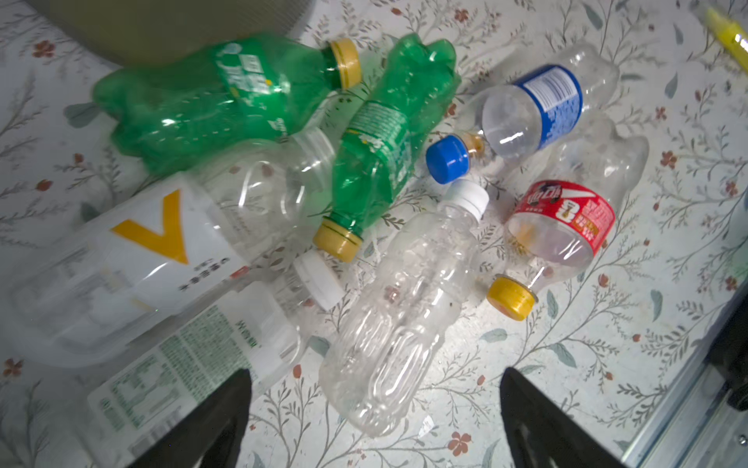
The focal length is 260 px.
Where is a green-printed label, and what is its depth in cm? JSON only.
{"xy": [250, 78], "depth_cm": 15.5}
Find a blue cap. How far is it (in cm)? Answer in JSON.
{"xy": [448, 156], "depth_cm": 18.4}
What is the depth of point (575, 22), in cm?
26.8
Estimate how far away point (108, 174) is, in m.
0.194
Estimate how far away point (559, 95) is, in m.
0.186
